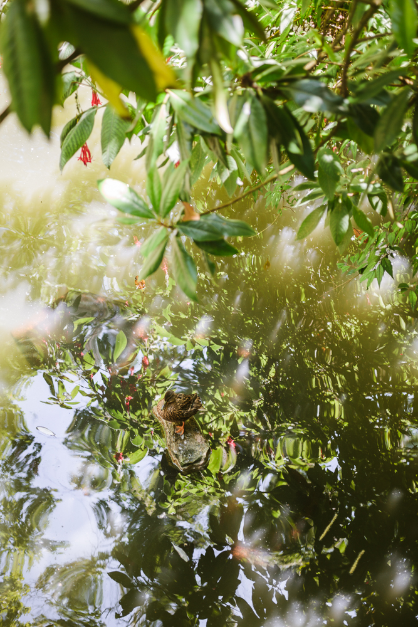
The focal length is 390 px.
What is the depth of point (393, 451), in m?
2.48
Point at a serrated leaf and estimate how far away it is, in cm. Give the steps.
Location: (184, 269)
Edge pixels: (175, 237), (193, 300)
Size in the image = sqrt((193 - 175)**2 + (300 - 237)**2) = 66 px
Actual size ~ 13.6 cm
Depth = focal length * actual size / size in the image = 390 * 13.6 / 66 = 80.4 cm
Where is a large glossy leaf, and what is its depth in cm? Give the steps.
Location: (290, 136)
Edge pixels: (264, 96), (314, 178)
Size in the image = sqrt((314 - 264)**2 + (178 - 96)**2) = 96 px
Actual size ~ 17.8 cm
Depth = focal length * actual size / size in the image = 390 * 17.8 / 96 = 72.3 cm
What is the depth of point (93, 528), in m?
2.13
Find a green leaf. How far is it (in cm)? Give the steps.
Location: (253, 133)
Edge pixels: (251, 96), (259, 173)
Size in the image = sqrt((259 - 251)**2 + (173 - 96)**2) = 77 px
Actual size ~ 13.9 cm
Depth = focal length * actual size / size in the image = 390 * 13.9 / 77 = 70.4 cm
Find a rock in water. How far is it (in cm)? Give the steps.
Location: (185, 446)
Edge pixels: (155, 405), (202, 468)
Size in the image = sqrt((202 - 155)**2 + (468 - 405)**2) = 79 px
Actual size ~ 47.2 cm
Depth = focal length * actual size / size in the image = 390 * 47.2 / 79 = 233.0 cm
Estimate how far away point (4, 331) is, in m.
2.81
